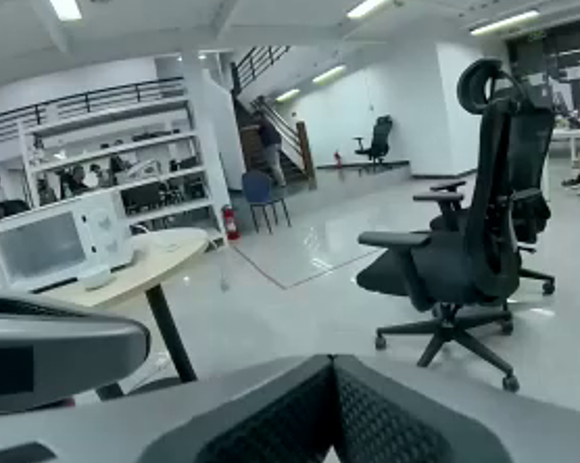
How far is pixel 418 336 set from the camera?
4.677ft

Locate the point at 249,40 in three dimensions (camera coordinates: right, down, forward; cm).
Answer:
(-64.7, -270.5, 407.5)

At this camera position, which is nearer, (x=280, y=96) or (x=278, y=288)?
(x=278, y=288)

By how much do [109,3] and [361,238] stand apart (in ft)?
11.592

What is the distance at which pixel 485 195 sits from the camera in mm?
803

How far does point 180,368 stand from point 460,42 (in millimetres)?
5978

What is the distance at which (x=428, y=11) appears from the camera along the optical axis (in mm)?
3980

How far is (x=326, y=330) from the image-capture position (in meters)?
1.740

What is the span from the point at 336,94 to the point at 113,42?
3903 mm

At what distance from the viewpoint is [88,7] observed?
254.7 centimetres

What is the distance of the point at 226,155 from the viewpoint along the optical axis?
5212 millimetres

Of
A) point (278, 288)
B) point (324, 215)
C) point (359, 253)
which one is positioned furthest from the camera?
point (324, 215)

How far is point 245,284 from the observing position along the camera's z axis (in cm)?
264.0

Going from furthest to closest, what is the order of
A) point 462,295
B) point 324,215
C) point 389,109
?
point 389,109 → point 324,215 → point 462,295

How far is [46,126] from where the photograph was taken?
9.590 ft

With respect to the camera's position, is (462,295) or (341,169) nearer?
(462,295)

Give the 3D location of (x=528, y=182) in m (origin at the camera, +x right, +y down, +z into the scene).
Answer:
(1.180, -0.227, 1.290)

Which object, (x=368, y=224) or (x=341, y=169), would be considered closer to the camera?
(x=368, y=224)

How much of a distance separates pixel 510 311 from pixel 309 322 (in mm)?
1105

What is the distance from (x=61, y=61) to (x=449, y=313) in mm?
4689

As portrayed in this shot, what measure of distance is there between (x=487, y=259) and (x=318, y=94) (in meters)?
5.547

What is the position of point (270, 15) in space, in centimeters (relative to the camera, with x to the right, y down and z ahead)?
(-34.4, -291.2, 375.3)

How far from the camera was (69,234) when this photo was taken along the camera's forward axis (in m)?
1.053
